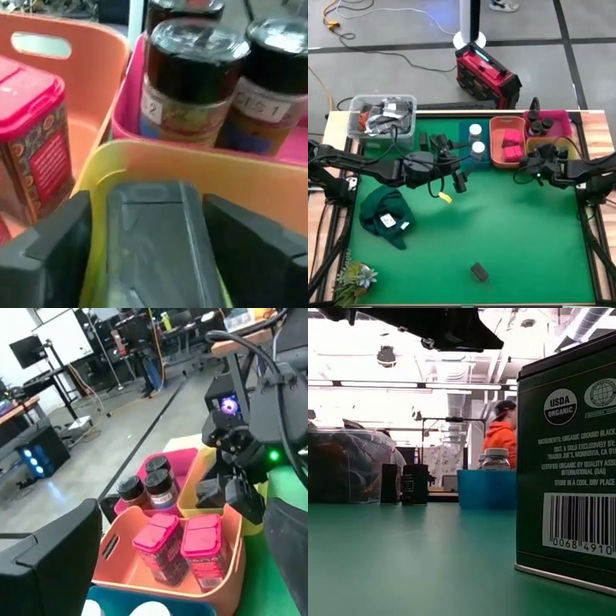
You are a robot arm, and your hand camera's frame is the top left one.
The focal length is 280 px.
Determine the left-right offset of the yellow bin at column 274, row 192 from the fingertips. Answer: 2.5 inches right
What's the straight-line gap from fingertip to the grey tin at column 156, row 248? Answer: 1.3 inches
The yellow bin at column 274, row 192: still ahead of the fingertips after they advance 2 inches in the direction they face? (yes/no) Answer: No
